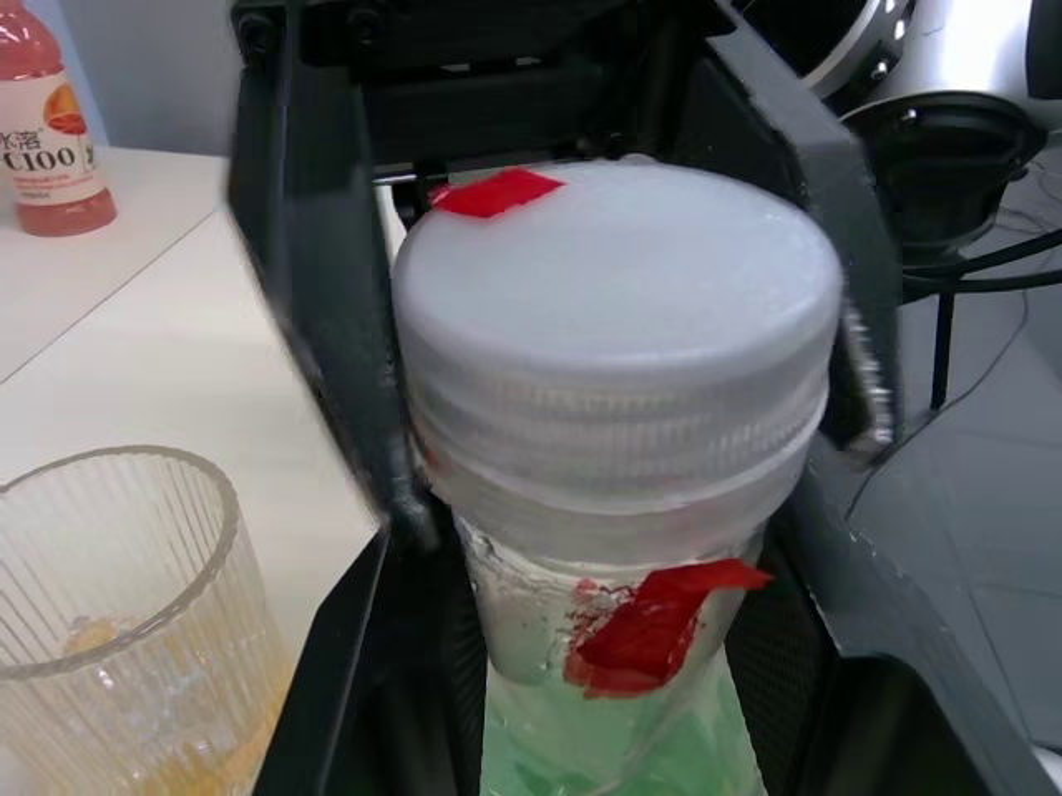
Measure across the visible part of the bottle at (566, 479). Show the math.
Real size ≈ 3.3 cm
Opposite edges: (428, 479), (797, 479)
Size in the image = 797 − 428 = 369 px
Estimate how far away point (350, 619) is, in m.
0.06
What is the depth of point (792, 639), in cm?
6.0
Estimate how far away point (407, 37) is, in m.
0.09
